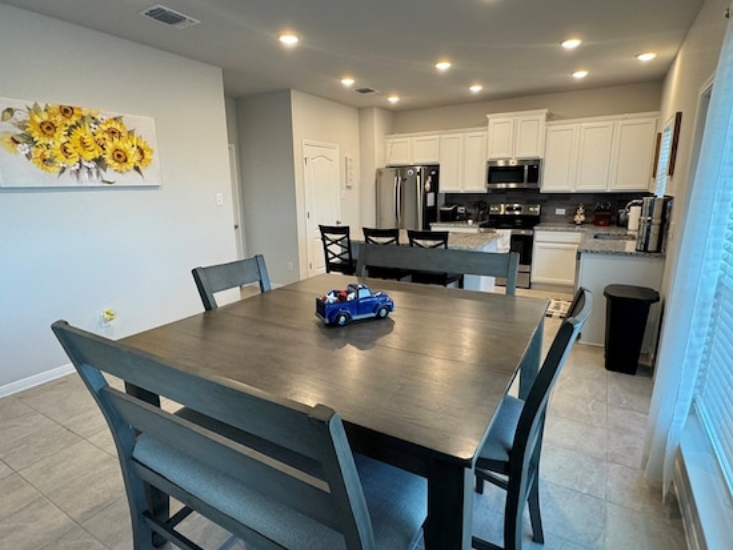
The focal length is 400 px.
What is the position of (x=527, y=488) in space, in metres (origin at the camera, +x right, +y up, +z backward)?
(0.52, -0.69, -1.31)

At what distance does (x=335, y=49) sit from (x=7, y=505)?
3.77m

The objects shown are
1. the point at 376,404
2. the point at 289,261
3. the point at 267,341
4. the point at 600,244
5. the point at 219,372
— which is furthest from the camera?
the point at 289,261

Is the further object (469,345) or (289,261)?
(289,261)

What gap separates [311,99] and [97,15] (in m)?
2.77

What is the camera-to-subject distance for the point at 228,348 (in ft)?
4.26

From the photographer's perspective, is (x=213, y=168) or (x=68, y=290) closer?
(x=68, y=290)

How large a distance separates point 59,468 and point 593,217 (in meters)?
5.95

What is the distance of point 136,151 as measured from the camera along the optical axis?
339 cm

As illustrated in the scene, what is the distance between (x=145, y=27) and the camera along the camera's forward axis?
3.03 meters

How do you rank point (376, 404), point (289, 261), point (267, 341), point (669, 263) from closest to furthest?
point (376, 404) < point (267, 341) < point (669, 263) < point (289, 261)

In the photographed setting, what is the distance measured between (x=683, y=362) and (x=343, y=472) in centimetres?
167

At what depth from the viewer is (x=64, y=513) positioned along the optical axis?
1750 mm

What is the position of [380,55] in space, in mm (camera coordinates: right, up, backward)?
(127, 2034, -3720)

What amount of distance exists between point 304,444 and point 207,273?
1308 millimetres

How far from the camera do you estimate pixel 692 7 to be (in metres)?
2.79

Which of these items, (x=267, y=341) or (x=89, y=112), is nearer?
(x=267, y=341)

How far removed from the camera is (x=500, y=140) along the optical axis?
5.47 metres

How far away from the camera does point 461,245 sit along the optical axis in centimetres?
350

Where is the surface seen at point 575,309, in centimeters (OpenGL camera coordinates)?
(60, -10, -117)

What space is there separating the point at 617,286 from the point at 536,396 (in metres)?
2.52

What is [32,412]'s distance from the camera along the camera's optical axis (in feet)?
8.38

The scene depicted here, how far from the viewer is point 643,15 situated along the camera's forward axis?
9.57 feet
